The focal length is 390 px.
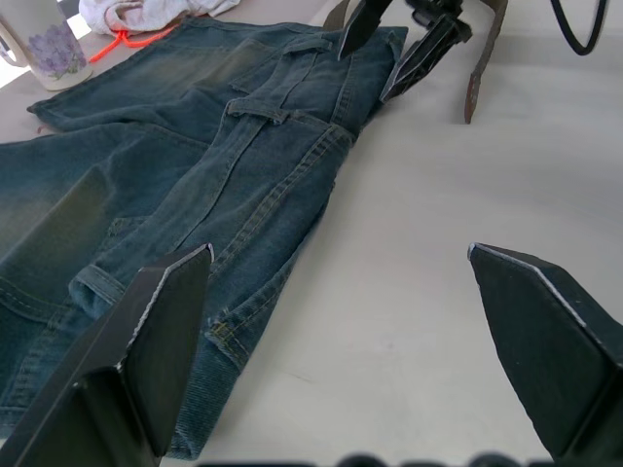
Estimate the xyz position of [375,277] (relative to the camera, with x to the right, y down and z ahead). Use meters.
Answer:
(0.039, 0.028, 0.232)

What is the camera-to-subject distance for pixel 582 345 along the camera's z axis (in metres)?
0.062

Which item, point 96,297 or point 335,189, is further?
point 335,189

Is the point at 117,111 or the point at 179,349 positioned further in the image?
the point at 117,111

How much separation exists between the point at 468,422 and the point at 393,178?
0.172 meters

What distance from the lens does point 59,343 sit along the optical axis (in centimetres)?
23.1

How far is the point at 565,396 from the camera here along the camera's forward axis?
0.219 feet

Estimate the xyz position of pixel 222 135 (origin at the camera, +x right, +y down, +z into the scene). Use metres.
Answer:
(-0.076, -0.082, 0.327)

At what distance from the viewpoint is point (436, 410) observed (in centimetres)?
17.8

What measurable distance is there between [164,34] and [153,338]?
0.604 meters

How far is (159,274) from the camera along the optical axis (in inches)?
2.94

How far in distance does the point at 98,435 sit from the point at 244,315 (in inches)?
6.08

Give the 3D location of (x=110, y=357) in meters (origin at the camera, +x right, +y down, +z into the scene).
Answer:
(-0.031, 0.019, 0.058)

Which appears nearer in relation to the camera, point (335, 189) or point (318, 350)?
point (318, 350)

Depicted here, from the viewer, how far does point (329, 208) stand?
0.278 m

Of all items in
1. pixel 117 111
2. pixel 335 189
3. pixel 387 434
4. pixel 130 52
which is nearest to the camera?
pixel 387 434

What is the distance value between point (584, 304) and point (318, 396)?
0.492 ft

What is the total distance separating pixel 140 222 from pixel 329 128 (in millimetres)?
163

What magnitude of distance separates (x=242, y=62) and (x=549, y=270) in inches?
17.04

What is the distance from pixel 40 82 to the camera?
0.472m

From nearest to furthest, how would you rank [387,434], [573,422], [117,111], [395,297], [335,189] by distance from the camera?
[573,422] → [387,434] → [395,297] → [335,189] → [117,111]

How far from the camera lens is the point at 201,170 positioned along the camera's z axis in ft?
1.001

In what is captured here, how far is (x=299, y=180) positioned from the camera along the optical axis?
0.911ft
